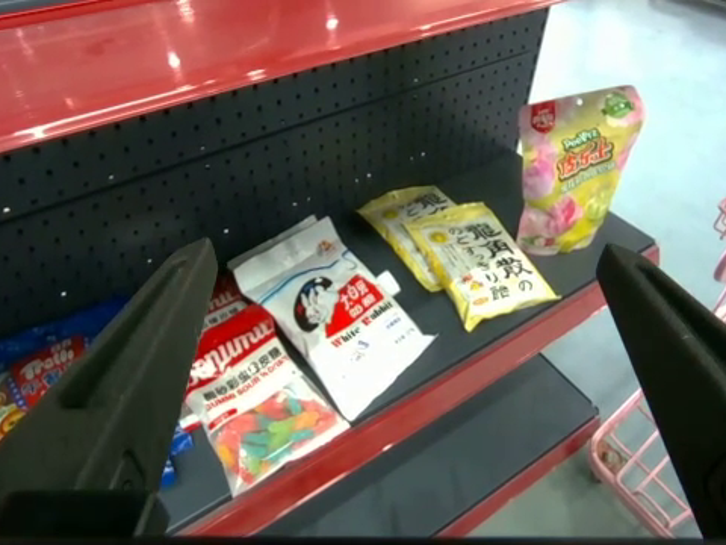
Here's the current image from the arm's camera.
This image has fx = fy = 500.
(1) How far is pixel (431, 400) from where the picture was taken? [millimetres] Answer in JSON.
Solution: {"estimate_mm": 549}
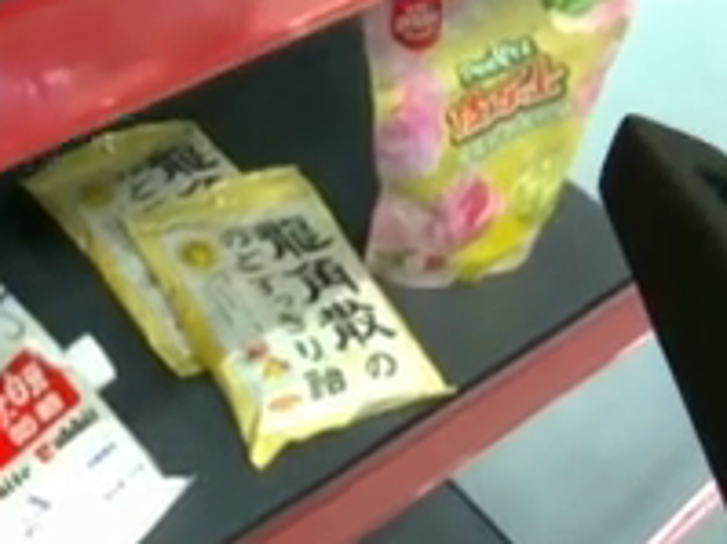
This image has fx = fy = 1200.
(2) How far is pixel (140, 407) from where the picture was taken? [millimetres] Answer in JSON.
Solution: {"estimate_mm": 696}
